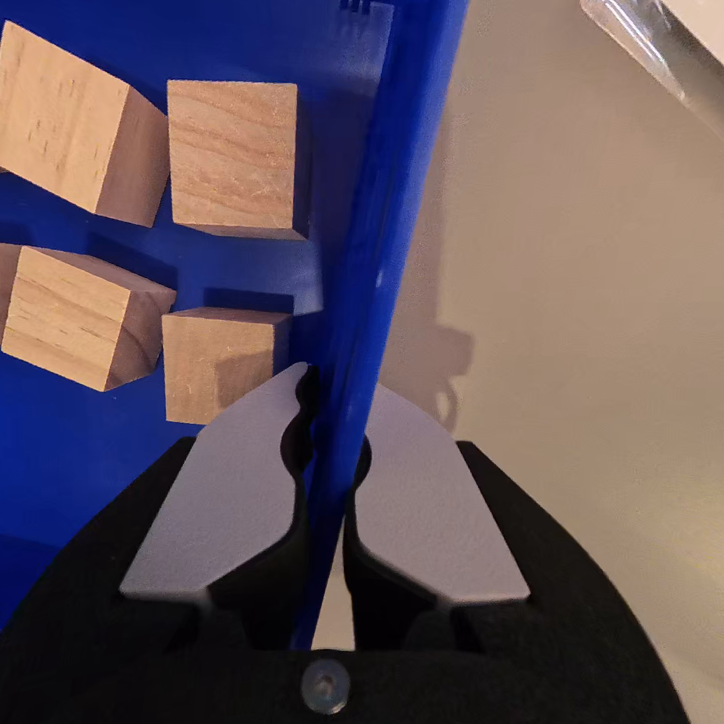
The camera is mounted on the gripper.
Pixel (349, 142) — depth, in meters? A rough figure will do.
Approx. 0.16 meters.
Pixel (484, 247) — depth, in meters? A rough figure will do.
Approx. 0.17 meters.
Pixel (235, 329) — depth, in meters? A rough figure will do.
Approx. 0.14 meters.
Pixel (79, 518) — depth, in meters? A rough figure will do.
Approx. 0.19 meters.
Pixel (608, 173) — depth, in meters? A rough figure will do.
Approx. 0.17 meters.
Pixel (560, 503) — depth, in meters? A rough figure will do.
Approx. 0.19 meters.
